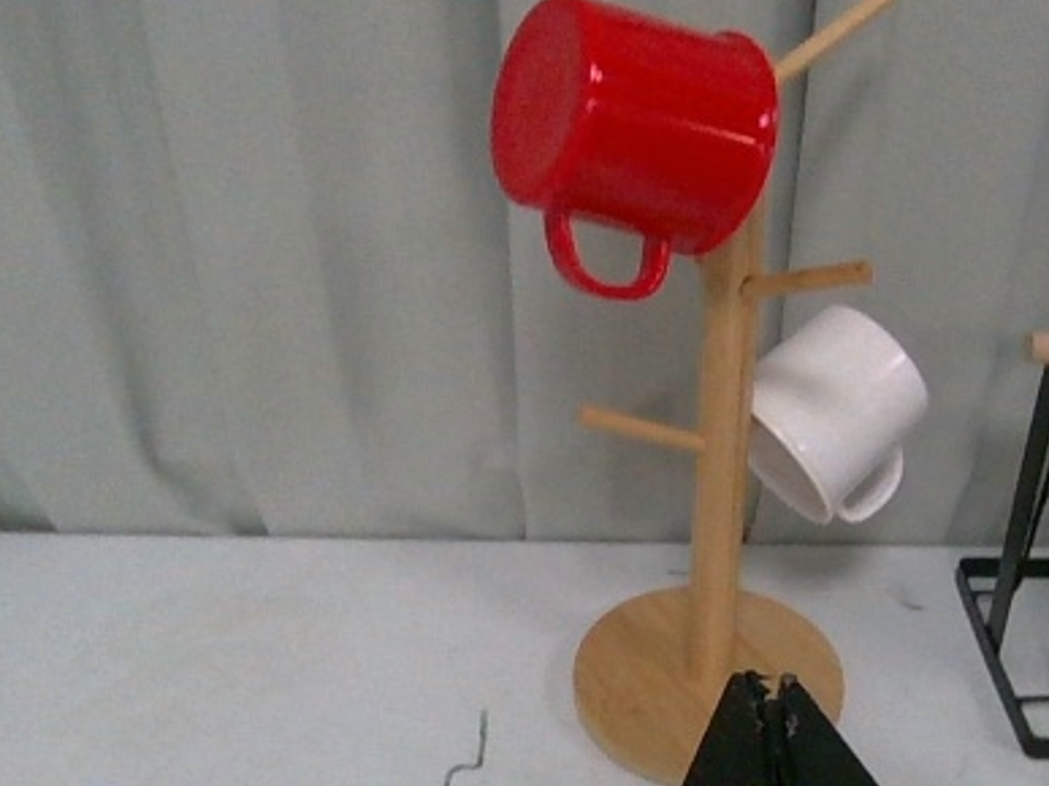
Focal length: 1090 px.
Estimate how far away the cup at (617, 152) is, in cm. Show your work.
Real span ≈ 9.1 cm
Opposite edges: (492, 122), (764, 187)
Span in the image = sqrt((764 - 492)^2 + (187 - 122)^2) = 280 px
Distance from the camera = focal length * real span / span in the image = 1090 * 9.1 / 280 = 35.4 cm
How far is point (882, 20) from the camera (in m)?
0.416
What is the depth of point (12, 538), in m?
0.607
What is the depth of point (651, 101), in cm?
32.7
